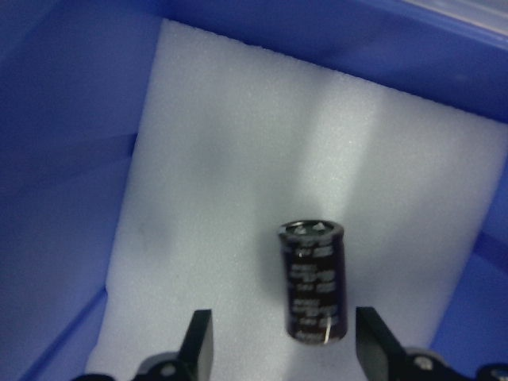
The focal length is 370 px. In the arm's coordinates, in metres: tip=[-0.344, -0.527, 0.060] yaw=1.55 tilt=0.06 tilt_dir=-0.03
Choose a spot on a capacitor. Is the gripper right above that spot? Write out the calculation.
Capacitor: at (311, 242)
Spot straight below the gripper: (280, 300)
Gap right in the picture ≈ 0.014 m
Gap up in the picture ≈ 0.033 m
Picture right, in the arm's axes = (cos(yaw), sin(yaw)) = (cos(1.55), sin(1.55)) = (0.021, 1.000)
Picture up, in the arm's axes = (-sin(yaw), cos(yaw)) = (-1.000, 0.021)
Move = gap right * picture right + gap up * picture up = 0.014 * (0.021, 1.000) + 0.033 * (-1.000, 0.021) = (-0.033, 0.015) m
Goal = tip + move = (-0.344, -0.527) + (-0.033, 0.015) = (-0.377, -0.512) m
Length of the move = sqrt((-0.033)^2 + 0.015^2) = 0.036 m
Lined up (within 0.02 m)? 0.036 >= 0.02, so no
